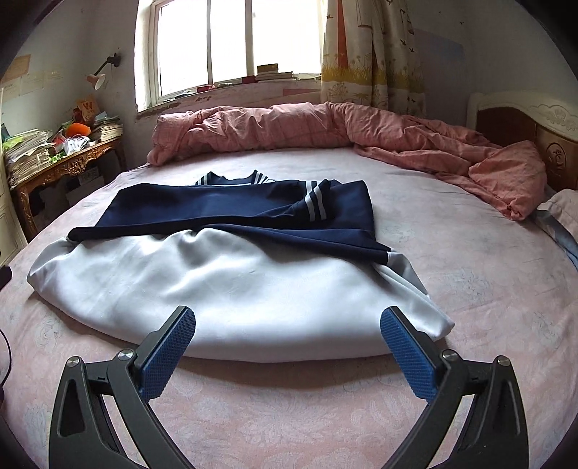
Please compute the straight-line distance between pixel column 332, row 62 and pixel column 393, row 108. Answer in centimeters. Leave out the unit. 38.7
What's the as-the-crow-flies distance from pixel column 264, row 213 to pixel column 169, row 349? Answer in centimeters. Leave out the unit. 26.9
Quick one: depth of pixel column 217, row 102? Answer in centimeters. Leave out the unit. 104.2
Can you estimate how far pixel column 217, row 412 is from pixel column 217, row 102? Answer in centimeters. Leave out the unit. 136.0
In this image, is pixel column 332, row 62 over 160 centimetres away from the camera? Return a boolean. false
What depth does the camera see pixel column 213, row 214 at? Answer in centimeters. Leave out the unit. 36.7
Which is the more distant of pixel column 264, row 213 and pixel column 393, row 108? pixel column 393, row 108
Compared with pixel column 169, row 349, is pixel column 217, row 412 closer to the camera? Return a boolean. false
